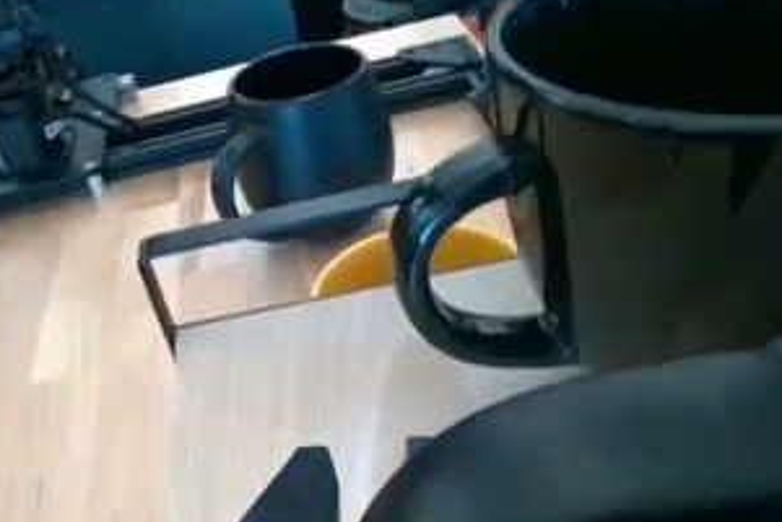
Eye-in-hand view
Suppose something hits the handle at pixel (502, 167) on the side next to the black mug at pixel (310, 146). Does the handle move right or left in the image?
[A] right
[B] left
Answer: A
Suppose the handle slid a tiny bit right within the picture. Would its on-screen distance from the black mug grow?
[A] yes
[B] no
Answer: A
